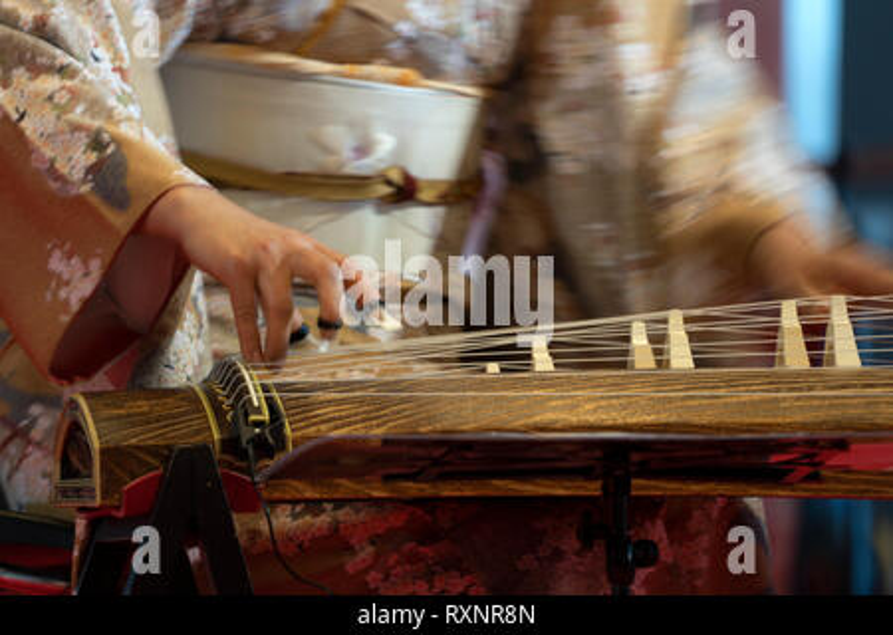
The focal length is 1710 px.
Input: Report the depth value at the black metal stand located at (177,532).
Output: 4 ft
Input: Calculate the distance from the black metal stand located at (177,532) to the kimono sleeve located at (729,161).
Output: 3 ft
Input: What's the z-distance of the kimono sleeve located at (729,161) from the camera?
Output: 6 ft
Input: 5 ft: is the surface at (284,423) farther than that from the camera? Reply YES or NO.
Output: NO
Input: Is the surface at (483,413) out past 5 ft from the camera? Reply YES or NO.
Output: NO
